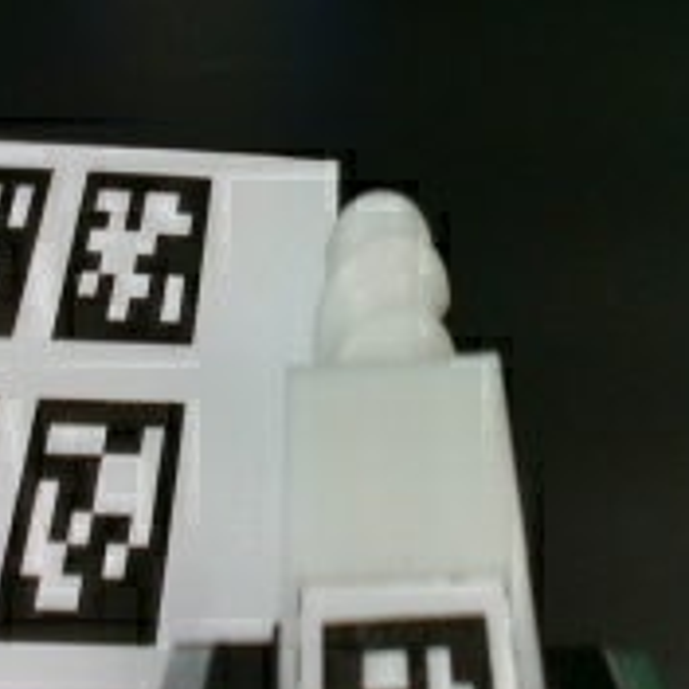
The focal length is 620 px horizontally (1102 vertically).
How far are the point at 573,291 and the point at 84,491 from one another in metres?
0.173

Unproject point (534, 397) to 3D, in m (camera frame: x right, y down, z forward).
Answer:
(0.065, 0.010, 0.210)

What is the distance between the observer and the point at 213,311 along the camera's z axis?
0.723 feet

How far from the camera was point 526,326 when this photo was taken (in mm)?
221

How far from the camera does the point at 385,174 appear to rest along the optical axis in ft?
0.815

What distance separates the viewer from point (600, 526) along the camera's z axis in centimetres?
19.2

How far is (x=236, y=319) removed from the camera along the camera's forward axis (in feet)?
0.721

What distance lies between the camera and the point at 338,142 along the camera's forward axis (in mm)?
254

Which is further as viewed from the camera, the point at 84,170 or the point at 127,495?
the point at 84,170

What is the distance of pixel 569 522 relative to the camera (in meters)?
0.193

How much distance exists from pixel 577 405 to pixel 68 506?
16.5 cm

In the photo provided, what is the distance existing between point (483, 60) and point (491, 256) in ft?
0.225

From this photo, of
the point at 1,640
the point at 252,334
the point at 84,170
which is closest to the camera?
the point at 1,640

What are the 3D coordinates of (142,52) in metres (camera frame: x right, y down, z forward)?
(-0.087, -0.071, 0.272)

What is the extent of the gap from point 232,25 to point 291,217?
0.075 meters

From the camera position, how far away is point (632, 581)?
186mm

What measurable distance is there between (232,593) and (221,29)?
0.157m

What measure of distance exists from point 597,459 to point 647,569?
2.4 centimetres

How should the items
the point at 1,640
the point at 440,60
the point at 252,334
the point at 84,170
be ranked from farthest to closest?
the point at 440,60 → the point at 84,170 → the point at 252,334 → the point at 1,640

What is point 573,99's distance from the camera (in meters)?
0.268

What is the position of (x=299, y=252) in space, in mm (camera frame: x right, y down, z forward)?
(-17, -19, 232)

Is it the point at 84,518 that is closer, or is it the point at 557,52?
the point at 84,518

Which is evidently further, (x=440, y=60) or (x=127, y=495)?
(x=440, y=60)
